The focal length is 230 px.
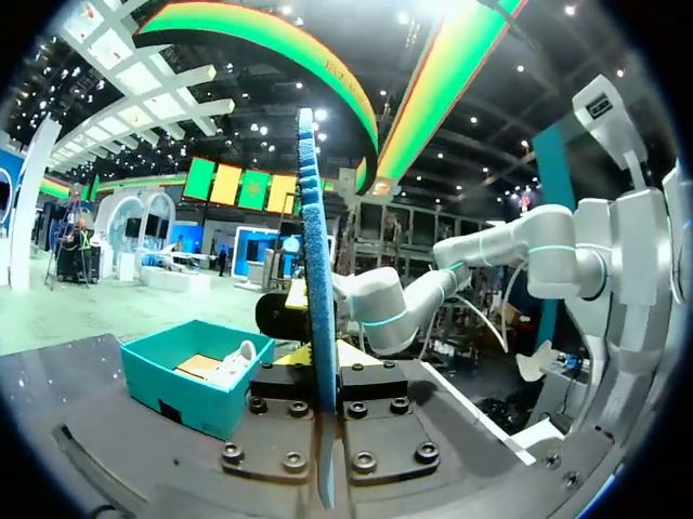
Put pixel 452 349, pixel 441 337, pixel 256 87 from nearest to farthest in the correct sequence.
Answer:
pixel 441 337
pixel 452 349
pixel 256 87

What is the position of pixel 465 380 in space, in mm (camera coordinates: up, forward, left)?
(-1361, 2020, -1412)

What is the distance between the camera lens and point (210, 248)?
264.05 inches

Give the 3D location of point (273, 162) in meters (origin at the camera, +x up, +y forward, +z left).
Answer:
(3.103, 6.733, 2.115)

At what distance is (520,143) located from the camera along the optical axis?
3.820m

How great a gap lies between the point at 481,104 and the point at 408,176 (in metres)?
3.581

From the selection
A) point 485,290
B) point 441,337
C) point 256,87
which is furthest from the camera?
point 256,87

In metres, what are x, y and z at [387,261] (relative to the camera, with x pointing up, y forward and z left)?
(-0.024, 2.336, -0.496)

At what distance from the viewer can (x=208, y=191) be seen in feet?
20.799

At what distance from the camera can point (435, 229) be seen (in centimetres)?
233.7

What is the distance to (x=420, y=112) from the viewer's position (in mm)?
3663

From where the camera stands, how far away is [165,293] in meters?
4.016

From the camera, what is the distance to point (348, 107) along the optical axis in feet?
13.485

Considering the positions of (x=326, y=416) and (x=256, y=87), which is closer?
(x=326, y=416)

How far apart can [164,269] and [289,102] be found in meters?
4.945

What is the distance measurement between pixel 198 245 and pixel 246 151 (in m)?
3.398

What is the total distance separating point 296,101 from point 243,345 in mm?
5409

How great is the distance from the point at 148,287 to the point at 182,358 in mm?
5160

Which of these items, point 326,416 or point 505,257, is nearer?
point 326,416

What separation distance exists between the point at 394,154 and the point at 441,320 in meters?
4.345

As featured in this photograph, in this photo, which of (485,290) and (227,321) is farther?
(227,321)

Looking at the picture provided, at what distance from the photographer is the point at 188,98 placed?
356.7 cm

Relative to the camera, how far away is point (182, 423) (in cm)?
29.7
